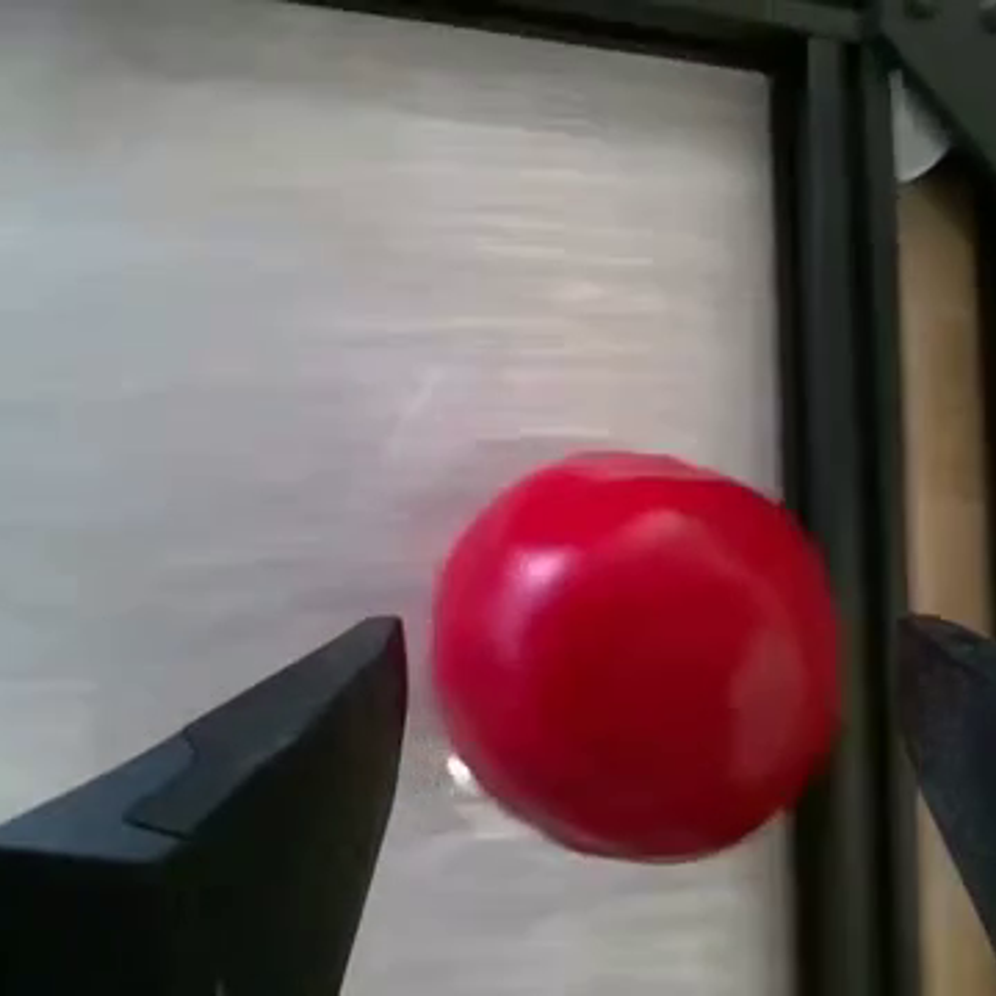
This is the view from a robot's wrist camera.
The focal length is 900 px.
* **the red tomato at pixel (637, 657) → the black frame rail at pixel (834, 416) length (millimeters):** 88
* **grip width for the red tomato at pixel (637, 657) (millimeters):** 64
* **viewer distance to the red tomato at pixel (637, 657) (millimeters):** 130
